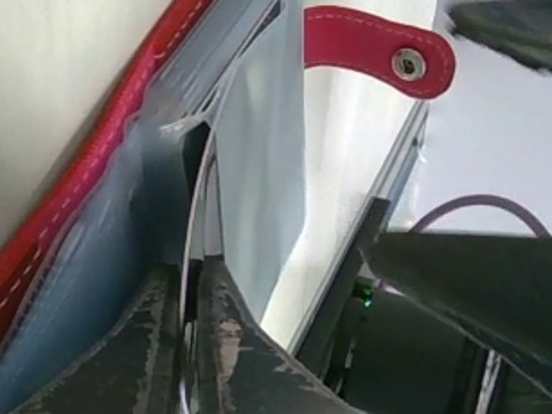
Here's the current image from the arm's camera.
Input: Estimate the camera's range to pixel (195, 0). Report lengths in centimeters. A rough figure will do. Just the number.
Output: 14
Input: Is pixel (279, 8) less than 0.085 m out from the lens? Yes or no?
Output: No
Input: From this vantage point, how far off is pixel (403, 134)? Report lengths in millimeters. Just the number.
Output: 533
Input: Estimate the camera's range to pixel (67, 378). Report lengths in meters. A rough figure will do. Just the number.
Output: 0.09
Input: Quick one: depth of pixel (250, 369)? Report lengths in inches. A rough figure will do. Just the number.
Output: 4
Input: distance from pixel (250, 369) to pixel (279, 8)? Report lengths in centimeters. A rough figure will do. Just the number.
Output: 9
